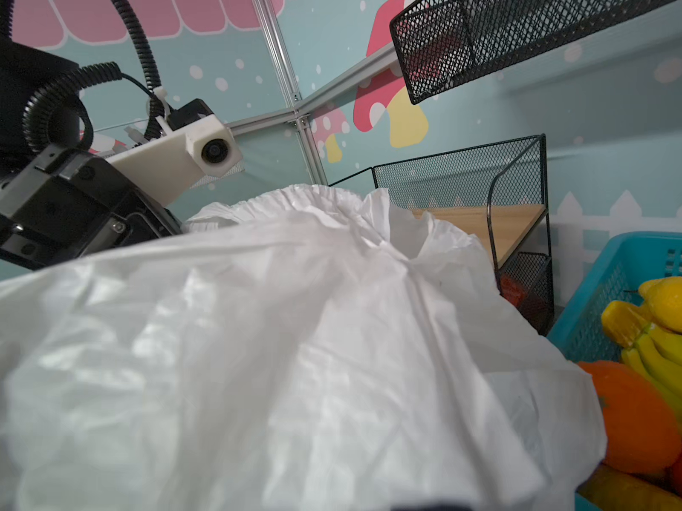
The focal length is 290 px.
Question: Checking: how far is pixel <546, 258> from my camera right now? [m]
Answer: 0.384 m

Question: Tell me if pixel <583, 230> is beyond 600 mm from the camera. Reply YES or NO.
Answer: NO

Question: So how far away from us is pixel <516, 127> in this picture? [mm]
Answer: 412 mm

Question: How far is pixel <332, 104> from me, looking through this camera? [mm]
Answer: 708 mm

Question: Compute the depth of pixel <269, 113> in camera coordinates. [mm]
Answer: 749 mm

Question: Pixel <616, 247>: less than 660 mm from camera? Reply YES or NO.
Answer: YES

